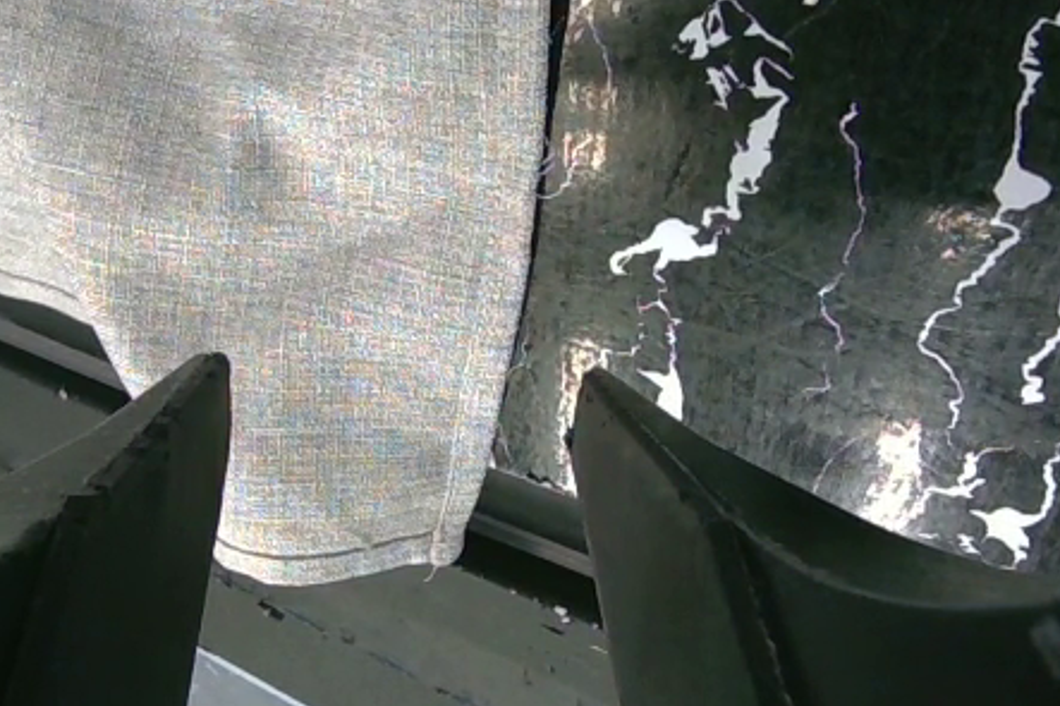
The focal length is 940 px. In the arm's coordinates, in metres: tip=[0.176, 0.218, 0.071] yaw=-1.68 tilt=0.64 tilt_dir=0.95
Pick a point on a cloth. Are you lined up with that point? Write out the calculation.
Cloth: at (118, 1)
Going straight down, the gripper lands at: (555, 222)
Gap right in the image ≈ -0.103 m
Gap up in the image ≈ 0.034 m
Image right, in the arm's axes = (cos(yaw), sin(yaw)) = (cos(-1.68), sin(-1.68)) = (-0.109, -0.994)
Image up, in the arm's axes = (-sin(yaw), cos(yaw)) = (0.994, -0.109)
Move = gap right · image right + gap up · image up = -0.103 · (-0.109, -0.994) + 0.034 · (0.994, -0.109) = (0.045, 0.099) m
Goal = tip + move = (0.176, 0.218) + (0.045, 0.099) = (0.221, 0.317) m
Length of the move = √(0.045² + 0.099²) = 0.109 m
Lined up (within 0.02 m)? 0.109 ≥ 0.02, so no
